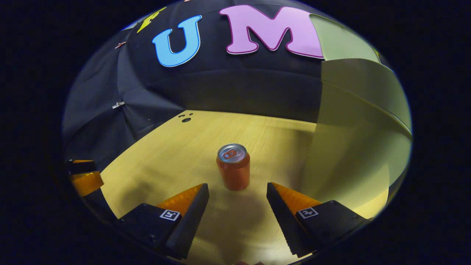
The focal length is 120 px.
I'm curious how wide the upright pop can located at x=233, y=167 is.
Just about 5.8 cm.
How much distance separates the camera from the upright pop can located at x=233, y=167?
The upright pop can located at x=233, y=167 sits about 19.4 cm away.
